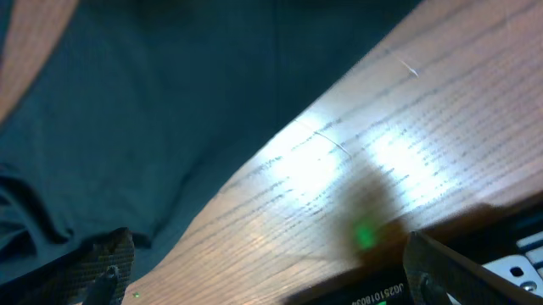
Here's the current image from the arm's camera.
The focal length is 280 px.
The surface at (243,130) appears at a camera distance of 18.3 centimeters.
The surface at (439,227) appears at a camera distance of 20.4 centimeters.
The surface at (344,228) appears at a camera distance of 21.5 centimeters.
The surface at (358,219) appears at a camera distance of 20.9 centimeters.
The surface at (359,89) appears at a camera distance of 16.2 centimeters.
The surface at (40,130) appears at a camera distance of 20.0 centimeters.
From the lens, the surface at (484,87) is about 15.4 centimeters away.
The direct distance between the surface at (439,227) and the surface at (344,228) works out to 7.0 centimeters.
